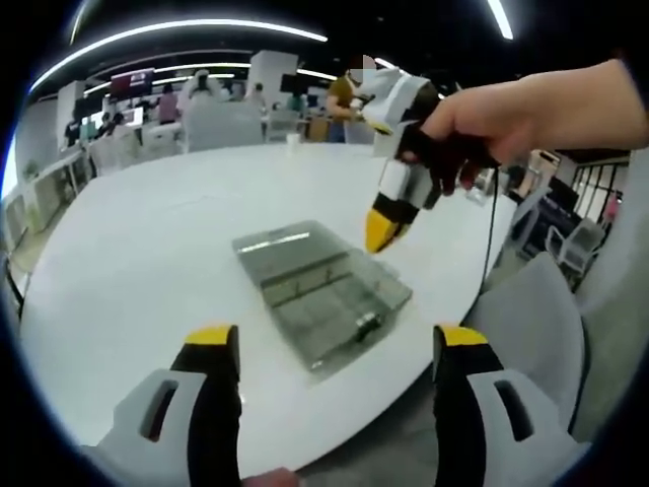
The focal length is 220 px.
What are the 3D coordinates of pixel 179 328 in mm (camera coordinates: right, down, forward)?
(-195, 118, 204)

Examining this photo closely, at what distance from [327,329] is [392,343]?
8.8 centimetres

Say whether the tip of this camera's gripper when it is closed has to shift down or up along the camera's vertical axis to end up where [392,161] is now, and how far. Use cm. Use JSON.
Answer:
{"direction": "up", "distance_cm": 11.4}

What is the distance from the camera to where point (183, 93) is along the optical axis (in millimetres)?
1473

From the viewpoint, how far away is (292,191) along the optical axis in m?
0.591

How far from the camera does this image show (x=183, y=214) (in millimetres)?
410

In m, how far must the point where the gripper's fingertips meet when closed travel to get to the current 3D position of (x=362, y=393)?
0.141

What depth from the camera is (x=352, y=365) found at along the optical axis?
8.56 inches

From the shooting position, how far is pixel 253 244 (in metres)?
0.337

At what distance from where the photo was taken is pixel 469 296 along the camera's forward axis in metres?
0.338

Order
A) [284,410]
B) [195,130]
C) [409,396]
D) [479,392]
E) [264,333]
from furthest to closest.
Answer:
1. [195,130]
2. [264,333]
3. [409,396]
4. [284,410]
5. [479,392]

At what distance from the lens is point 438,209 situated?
0.674 meters

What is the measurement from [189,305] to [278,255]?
158 mm

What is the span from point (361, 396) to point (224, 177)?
69.0 cm

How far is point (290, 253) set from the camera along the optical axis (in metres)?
0.335

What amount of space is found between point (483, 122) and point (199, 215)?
1.697 ft

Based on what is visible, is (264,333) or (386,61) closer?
(264,333)

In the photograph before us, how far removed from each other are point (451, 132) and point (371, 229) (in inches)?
4.75

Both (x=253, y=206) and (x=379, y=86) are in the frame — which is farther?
(x=253, y=206)

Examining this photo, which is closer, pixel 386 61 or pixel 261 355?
pixel 261 355

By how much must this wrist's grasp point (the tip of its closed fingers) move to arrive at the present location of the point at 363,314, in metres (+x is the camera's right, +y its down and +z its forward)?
(0.044, 0.058, 0.160)

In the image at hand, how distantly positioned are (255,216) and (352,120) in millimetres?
1325

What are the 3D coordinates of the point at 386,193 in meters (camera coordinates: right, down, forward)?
(0.047, -0.037, 0.184)

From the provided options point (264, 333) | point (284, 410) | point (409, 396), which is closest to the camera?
point (284, 410)

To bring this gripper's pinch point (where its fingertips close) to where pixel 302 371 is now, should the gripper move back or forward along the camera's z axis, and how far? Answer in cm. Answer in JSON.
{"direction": "forward", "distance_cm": 7.8}

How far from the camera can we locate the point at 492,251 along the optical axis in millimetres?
505

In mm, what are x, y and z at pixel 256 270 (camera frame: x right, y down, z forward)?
(-107, 48, 283)
